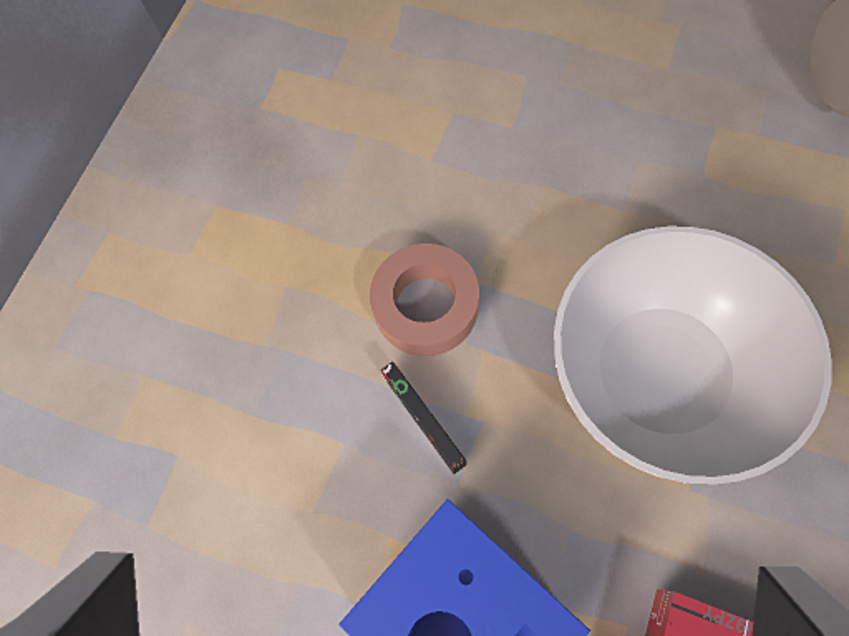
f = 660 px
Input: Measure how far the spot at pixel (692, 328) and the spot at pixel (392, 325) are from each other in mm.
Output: 152
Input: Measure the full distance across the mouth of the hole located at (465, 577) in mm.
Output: 6
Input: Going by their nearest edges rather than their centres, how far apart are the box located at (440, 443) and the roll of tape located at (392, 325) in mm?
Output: 11
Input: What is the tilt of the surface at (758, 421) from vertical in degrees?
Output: 41
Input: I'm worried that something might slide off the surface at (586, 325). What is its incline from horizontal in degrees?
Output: 47
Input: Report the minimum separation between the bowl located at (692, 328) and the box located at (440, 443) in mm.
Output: 54
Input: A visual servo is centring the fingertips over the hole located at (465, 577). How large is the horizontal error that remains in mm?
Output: 5
